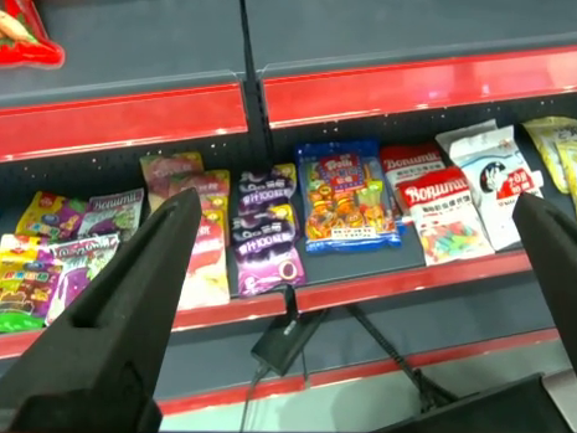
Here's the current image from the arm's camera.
**Is point (571,186) less than 0.32 meters out from the lens? Write 1 for yes and 0 for no.**
0

**Is point (524,155) less than 1.7 meters out from the lens? Write 1 for yes and 0 for no.**
1

**Is point (139,50) less than 0.24 meters out from the lens? Write 1 for yes and 0 for no.**
0

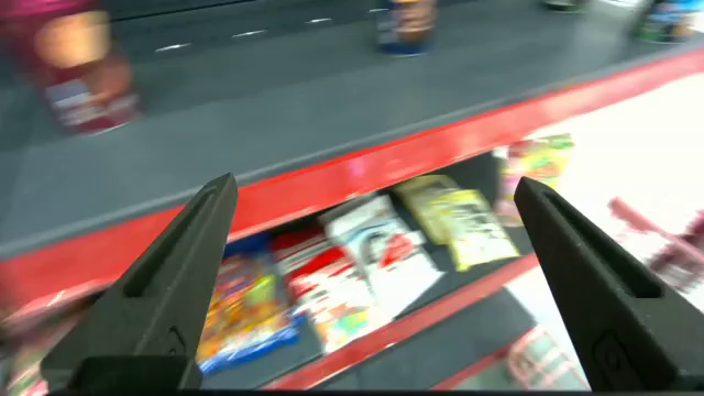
**Is point (374,295) less than 1 meter out from the lens? Write 1 for yes and 0 for no.**
1

**Is point (352,191) less than 0.2 meters out from the lens? Write 1 for yes and 0 for no.**
0

**Is point (149,98) less than 0.27 meters out from the lens? Write 1 for yes and 0 for no.**
0

